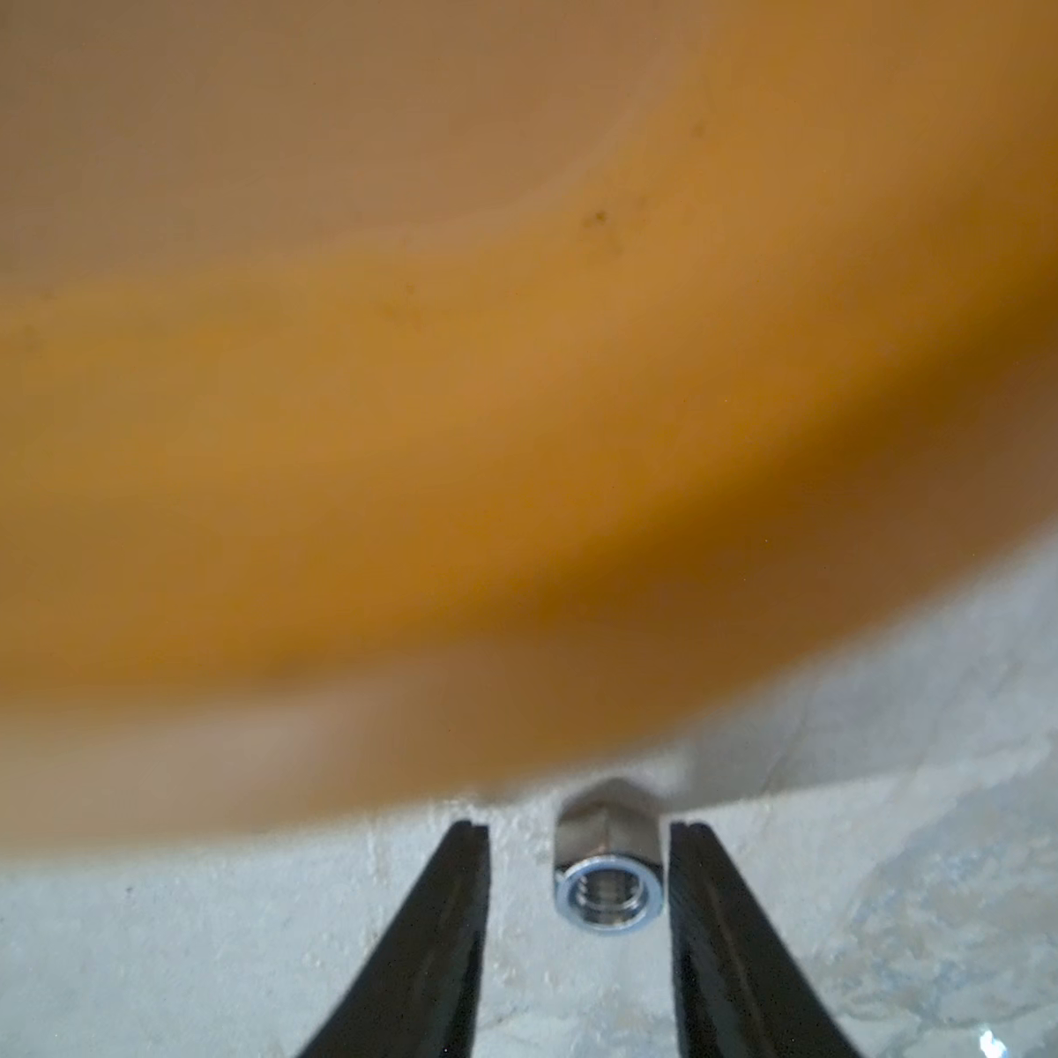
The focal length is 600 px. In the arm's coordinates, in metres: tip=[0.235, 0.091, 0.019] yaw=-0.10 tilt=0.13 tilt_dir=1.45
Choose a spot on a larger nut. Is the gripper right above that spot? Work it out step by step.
Larger nut: pixel (610, 894)
Where the gripper would land: (583, 833)
Error right in the image ≈ 0.005 m
Error up in the image ≈ -0.011 m
Image right, in the arm's axes = (cos(yaw), sin(yaw)) = (cos(-0.10), sin(-0.10)) = (0.995, -0.100)
Image up, in the arm's axes = (-sin(yaw), cos(yaw)) = (0.100, 0.995)
Move = error right × image right + error up × image up = 0.005 × (0.995, -0.100) + (-0.011) × (0.100, 0.995) = (0.004, -0.011) m
Target = tip + move = (0.235, 0.091) + (0.004, -0.011) = (0.239, 0.080) m
Distance to move = √(0.004² + (-0.011)²) = 0.012 m
Lined up (within 0.02 m)? 0.012 < 0.02, so yes
